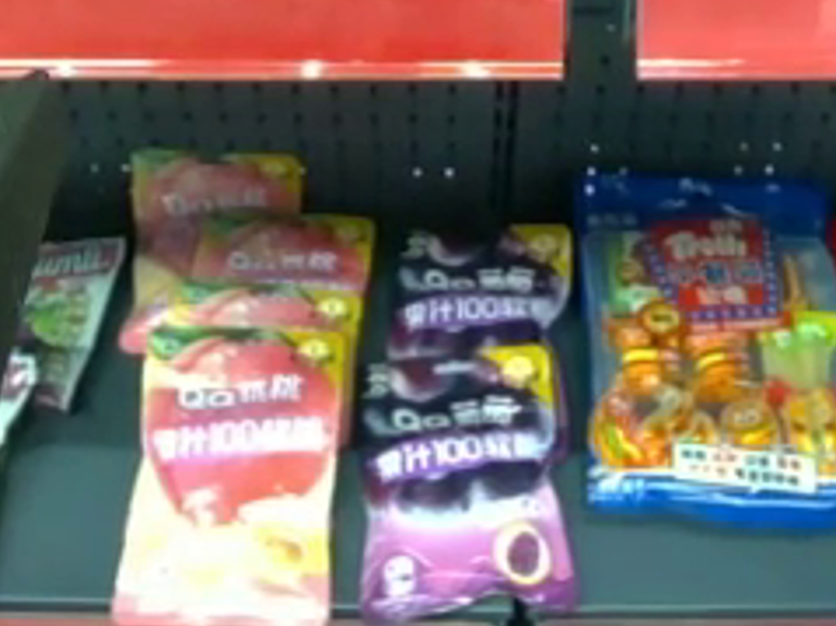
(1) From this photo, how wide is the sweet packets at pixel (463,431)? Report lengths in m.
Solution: 0.107
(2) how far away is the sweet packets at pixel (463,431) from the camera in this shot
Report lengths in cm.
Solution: 62.7
